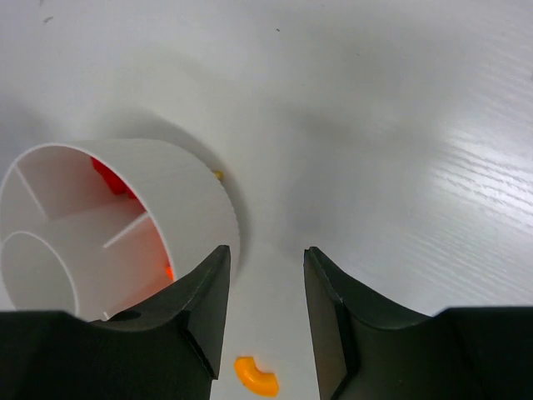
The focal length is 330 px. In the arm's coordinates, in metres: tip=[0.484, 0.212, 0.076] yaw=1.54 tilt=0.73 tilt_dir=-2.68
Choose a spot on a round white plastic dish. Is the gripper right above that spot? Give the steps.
Round white plastic dish: pixel (86, 252)
Spot straight below the gripper: (316, 208)
Error right in the image ≈ -0.094 m
Error up in the image ≈ -0.008 m
Image right, in the arm's axes = (cos(yaw), sin(yaw)) = (cos(1.54), sin(1.54)) = (0.031, 1.000)
Image up, in the arm's axes = (-sin(yaw), cos(yaw)) = (-1.000, 0.031)
Move = error right * image right + error up * image up = -0.094 * (0.031, 1.000) + (-0.008) * (-1.000, 0.031) = (0.005, -0.094) m
Goal = tip + move = (0.484, 0.212) + (0.005, -0.094) = (0.489, 0.118) m
Distance to move = sqrt(0.005^2 + (-0.094)^2) = 0.094 m
Lined up (within 0.02 m)? 0.094 >= 0.02, so no
